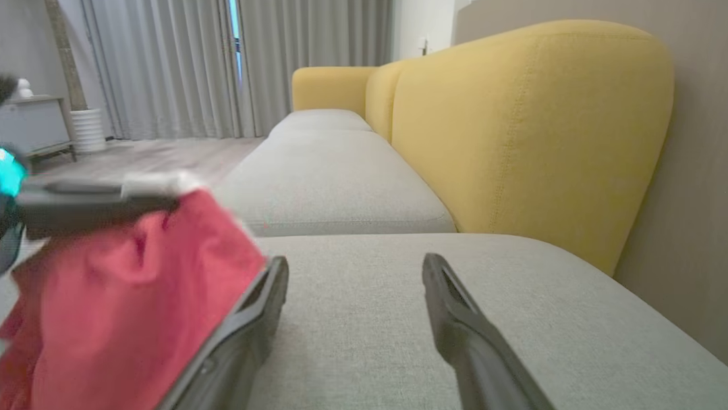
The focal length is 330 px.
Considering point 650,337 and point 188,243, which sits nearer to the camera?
point 188,243

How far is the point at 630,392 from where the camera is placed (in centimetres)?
23.2

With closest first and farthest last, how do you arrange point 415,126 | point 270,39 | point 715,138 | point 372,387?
point 372,387
point 715,138
point 415,126
point 270,39

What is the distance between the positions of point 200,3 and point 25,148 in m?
2.080

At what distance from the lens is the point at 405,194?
729mm

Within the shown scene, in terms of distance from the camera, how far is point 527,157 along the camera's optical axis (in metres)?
0.577

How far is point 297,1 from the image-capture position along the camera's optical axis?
3375mm

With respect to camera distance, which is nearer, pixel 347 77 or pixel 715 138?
pixel 715 138

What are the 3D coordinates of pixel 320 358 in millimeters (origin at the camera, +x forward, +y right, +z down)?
(243, -34, 117)

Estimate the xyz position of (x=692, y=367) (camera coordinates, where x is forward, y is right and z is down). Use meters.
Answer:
(0.262, 0.274, 0.134)

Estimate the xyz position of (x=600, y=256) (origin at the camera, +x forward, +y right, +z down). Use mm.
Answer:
(648, 460, 100)

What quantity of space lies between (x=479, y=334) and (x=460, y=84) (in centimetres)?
77.4

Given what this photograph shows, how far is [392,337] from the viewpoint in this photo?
26.9 cm

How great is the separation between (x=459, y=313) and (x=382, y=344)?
7.87 inches

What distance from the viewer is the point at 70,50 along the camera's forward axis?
276.8 centimetres

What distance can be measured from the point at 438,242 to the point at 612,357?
0.237 m

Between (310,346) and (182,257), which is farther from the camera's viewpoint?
(310,346)

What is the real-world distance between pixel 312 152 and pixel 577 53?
689mm

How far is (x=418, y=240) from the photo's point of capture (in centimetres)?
47.6

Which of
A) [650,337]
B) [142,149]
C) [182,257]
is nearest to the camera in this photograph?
[182,257]

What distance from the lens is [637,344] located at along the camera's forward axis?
28.3 centimetres

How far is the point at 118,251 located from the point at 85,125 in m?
3.521

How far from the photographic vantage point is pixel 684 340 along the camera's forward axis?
0.304 meters
